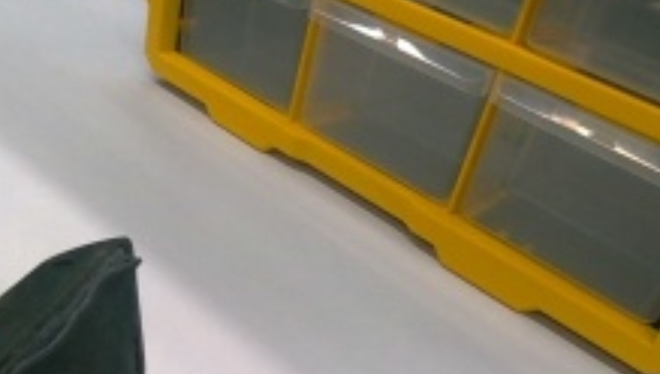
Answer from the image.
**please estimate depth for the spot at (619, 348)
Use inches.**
The depth is 11.6 in.

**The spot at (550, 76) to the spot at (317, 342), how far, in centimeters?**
Roughly 15.8 cm.

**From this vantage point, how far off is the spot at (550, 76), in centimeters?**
The spot at (550, 76) sits about 29.8 cm away.

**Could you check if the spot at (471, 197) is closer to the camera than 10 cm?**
No.

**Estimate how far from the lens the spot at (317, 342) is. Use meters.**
Roughly 0.275 m from the viewpoint.

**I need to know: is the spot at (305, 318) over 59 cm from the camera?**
No.

